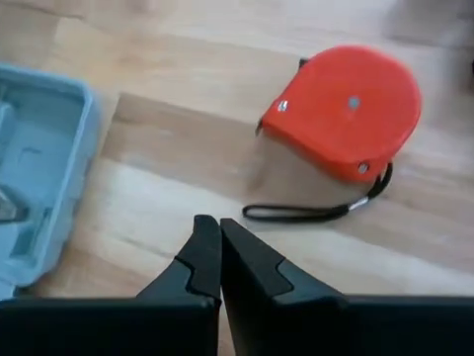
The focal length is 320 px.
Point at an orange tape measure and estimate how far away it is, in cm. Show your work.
Position in the image: (342, 115)
Edge pixels: (267, 112), (390, 172)
Size in the image = sqrt((390 - 267)^2 + (172 - 112)^2) = 137 px
Physical size ≈ 6.7 cm
Distance = focal length * physical size / size in the image = 320 * 6.7 / 137 = 15.6 cm
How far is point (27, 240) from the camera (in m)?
0.20
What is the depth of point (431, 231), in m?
0.15
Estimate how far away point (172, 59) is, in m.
0.20
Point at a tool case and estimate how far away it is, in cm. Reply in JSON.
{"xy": [30, 147], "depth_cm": 21.4}
